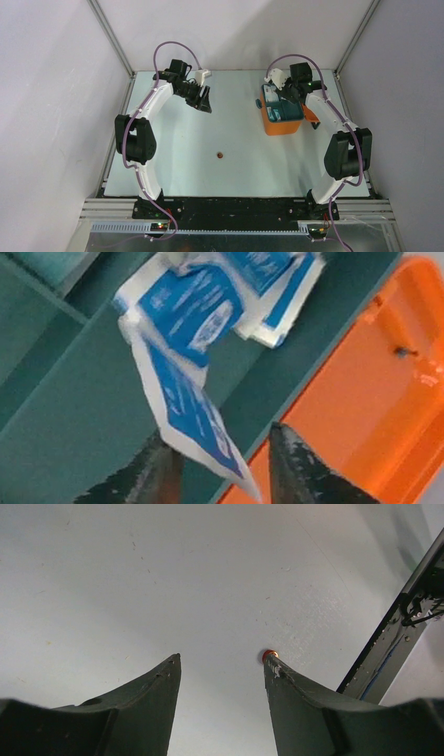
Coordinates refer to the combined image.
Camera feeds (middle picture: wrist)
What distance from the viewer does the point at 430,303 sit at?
260 mm

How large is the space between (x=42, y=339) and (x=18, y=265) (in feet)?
0.095

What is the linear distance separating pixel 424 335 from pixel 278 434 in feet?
0.571

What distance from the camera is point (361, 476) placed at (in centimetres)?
32.5

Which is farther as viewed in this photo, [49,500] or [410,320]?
[410,320]

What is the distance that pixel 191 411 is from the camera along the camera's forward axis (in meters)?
0.142

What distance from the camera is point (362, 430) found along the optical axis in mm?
306

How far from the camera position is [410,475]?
0.329m

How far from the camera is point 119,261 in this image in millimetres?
168

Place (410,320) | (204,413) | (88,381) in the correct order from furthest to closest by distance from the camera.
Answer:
(410,320) → (88,381) → (204,413)

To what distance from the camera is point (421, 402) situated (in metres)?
0.328

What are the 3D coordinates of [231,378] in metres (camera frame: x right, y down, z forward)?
(0.003, 0.000, 0.215)

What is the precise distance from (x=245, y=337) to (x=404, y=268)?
0.074 meters

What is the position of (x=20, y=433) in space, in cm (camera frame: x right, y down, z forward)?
(-6.5, 1.8, 17.7)

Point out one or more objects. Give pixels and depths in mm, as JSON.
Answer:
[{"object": "blue-and-white sachet", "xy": [191, 404], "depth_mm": 145}, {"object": "teal divided tray", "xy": [50, 404], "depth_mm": 179}]

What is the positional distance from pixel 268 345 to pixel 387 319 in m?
0.080

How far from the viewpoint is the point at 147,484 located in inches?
3.88

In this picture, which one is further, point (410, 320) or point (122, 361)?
point (410, 320)
